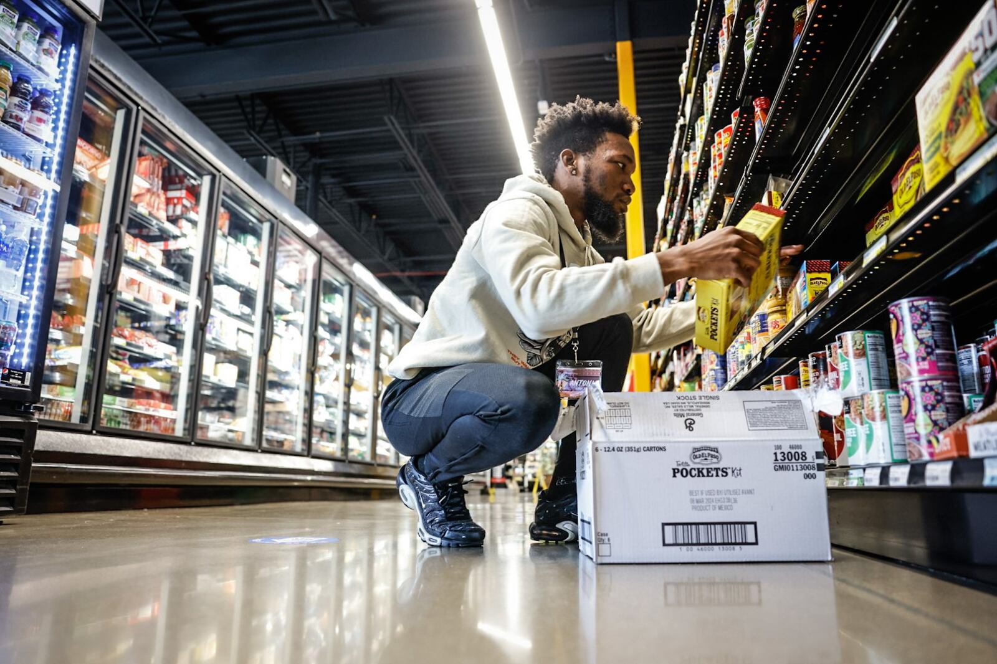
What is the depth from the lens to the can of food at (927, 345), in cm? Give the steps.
Edge pixels: (917, 296), (928, 378)
Physical size across the view ≈ 17.8 cm
Size in the image = √((928 - 917)² + (378 - 296)²) = 83 px
Focal length ≈ 670 px
Depth = focal length · physical size / size in the image = 670 · 17.8 / 83 = 143.7 cm
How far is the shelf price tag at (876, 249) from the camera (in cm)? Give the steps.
Edge pixels: (886, 234), (862, 267)
Physical size across the view ≈ 8.8 cm
Size in the image = √((886 - 862)² + (267 - 234)²) = 41 px
Depth = focal length · physical size / size in the image = 670 · 8.8 / 41 = 143.8 cm
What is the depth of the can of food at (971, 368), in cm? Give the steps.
Edge pixels: (966, 344), (972, 393)
Physical size across the view ≈ 10.7 cm
Size in the image = √((972 - 966)² + (393 - 344)²) = 49 px
Depth = focal length · physical size / size in the image = 670 · 10.7 / 49 = 146.3 cm
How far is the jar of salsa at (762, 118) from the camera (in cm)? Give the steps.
Edge pixels: (755, 98), (757, 140)
Physical size across the view ≈ 15.9 cm
Size in the image = √((757 - 755)² + (140 - 98)²) = 42 px
Depth = focal length · physical size / size in the image = 670 · 15.9 / 42 = 253.6 cm
